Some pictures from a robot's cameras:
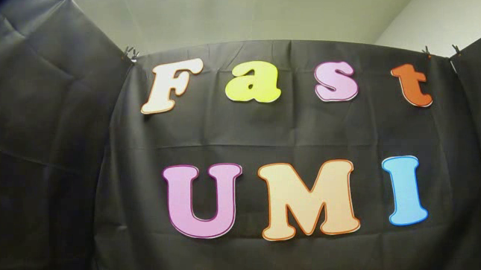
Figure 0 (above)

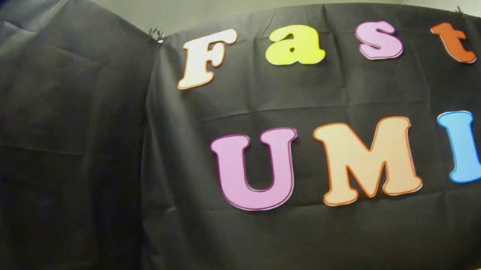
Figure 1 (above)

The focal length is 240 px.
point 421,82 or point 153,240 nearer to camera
point 421,82
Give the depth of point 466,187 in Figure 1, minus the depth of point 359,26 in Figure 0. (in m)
-1.398
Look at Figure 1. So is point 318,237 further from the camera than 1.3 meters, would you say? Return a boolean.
false
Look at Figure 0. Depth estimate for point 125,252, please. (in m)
0.780
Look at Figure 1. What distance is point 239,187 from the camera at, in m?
0.787
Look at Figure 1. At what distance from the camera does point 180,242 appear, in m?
0.841
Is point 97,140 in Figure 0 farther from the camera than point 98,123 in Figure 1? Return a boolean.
true
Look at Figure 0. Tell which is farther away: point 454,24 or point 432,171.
point 454,24
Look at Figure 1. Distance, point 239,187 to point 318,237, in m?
0.329
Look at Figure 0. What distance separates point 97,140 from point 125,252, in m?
0.542
